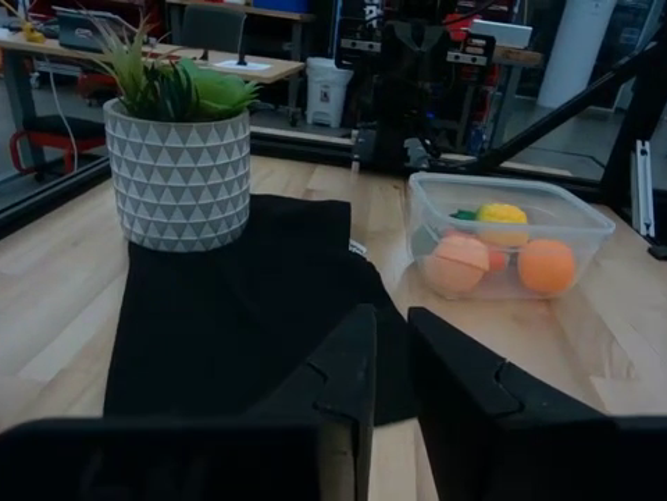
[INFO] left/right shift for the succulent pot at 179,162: left by 16.5 centimetres
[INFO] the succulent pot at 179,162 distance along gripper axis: 30.9 centimetres
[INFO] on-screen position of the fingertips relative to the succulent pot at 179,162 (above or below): below
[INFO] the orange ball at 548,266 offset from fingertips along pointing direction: 28.8 centimetres
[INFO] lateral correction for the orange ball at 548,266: right
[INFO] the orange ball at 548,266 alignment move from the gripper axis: right by 16.9 centimetres, then down by 9.5 centimetres
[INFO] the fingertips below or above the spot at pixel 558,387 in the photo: above
